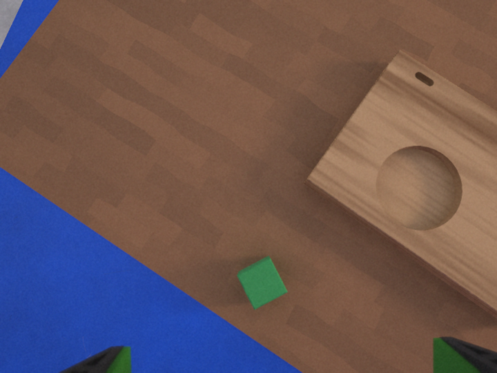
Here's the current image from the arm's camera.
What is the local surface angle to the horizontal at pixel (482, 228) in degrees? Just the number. 0
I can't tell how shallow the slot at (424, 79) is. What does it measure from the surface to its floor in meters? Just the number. 0.005
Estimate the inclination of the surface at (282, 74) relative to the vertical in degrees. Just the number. 90
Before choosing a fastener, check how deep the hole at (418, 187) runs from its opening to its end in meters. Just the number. 0.008
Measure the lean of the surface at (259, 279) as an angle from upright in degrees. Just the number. 90
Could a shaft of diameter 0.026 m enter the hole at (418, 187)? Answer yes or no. yes
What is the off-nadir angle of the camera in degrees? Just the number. 7
